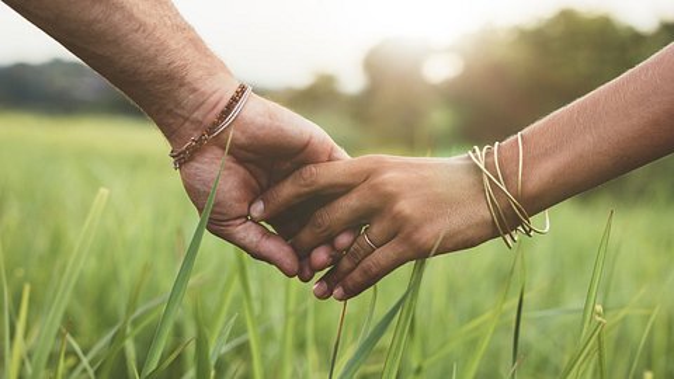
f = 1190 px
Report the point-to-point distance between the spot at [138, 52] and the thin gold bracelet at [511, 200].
26.1 centimetres
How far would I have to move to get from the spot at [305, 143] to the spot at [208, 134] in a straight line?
6.9 centimetres
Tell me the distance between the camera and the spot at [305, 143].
84.1 centimetres
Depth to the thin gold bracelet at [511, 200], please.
77.3 centimetres
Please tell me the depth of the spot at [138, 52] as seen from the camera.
76.9 centimetres
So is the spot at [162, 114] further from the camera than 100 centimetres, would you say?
No
